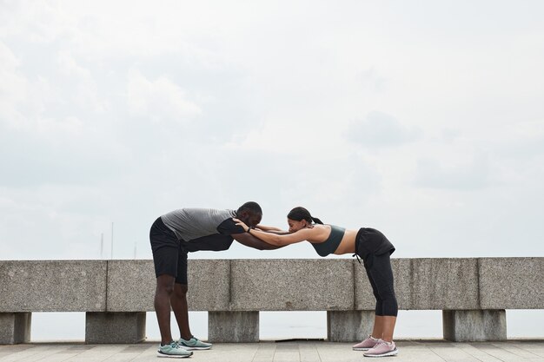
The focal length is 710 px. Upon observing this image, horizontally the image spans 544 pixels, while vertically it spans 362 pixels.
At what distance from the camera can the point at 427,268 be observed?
8.95 meters

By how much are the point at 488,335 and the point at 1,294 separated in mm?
6189

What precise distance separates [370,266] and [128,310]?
3.26 meters

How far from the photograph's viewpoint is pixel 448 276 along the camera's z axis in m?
8.96

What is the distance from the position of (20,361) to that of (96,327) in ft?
5.85

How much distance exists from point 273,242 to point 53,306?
3582mm

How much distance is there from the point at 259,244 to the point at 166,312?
117 centimetres

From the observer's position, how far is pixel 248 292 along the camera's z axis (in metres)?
8.80

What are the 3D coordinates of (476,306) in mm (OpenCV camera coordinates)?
(2570, 1582, 8938)

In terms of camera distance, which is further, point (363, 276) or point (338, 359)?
point (363, 276)

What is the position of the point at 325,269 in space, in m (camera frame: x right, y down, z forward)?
(0.67, 1.11, 8.89)

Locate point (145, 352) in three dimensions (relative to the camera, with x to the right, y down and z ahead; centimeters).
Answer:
(-138, 188, 778)

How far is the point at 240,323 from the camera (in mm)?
8883

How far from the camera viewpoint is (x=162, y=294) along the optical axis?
7.12 meters

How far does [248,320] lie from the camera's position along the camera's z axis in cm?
888

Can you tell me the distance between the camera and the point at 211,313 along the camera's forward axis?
29.4 feet

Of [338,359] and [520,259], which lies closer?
[338,359]

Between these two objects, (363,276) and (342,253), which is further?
(363,276)

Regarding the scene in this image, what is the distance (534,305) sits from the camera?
29.6 ft

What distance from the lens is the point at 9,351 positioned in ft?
27.4

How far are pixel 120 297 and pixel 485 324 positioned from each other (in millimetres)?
4606
